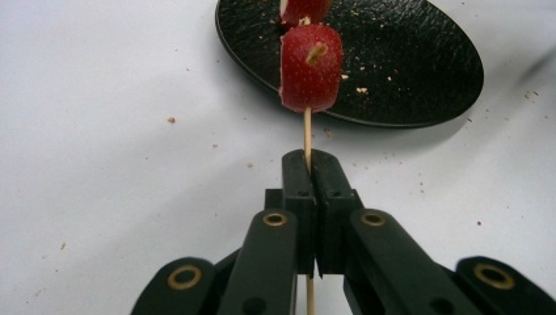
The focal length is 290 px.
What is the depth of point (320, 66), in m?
0.084
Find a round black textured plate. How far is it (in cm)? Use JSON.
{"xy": [412, 83], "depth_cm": 21.0}
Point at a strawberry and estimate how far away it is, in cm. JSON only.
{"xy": [311, 42], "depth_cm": 8.3}
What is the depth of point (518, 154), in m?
0.199
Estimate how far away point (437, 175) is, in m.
0.178
